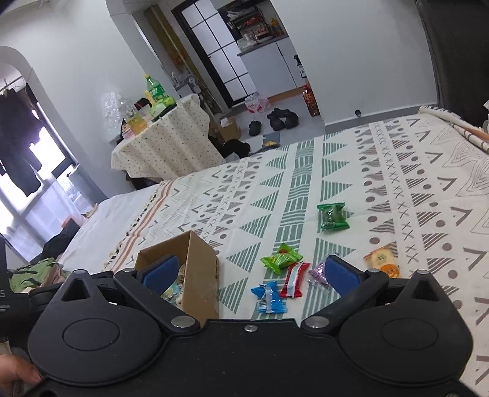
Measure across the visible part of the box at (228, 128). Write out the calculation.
True size ≈ 18.6 cm
Edge pixels: (219, 131), (238, 127)
Apparent size = √((238 - 219)² + (131 - 127)²) = 19 px
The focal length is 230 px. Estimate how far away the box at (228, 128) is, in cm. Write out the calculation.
Depth = focal length × true size / apparent size = 230 × 18.6 / 19 = 225.2 cm
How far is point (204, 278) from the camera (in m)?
0.35
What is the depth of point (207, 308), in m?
0.32
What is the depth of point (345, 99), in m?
1.34
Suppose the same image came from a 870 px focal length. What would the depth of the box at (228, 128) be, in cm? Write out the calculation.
Depth = focal length × true size / apparent size = 870 × 18.6 / 19 = 851.7 cm
